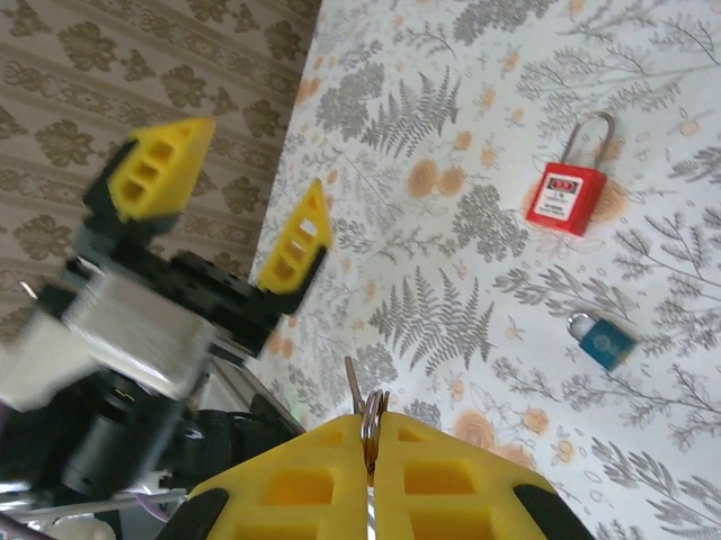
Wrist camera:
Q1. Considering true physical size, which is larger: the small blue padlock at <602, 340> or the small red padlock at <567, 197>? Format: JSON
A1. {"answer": "small red padlock"}

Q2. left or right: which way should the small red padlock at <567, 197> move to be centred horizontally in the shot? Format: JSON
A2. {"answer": "left"}

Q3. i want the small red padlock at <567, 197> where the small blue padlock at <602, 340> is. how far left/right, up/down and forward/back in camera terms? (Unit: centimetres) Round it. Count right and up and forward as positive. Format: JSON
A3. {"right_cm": 1, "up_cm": -10, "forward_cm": -3}

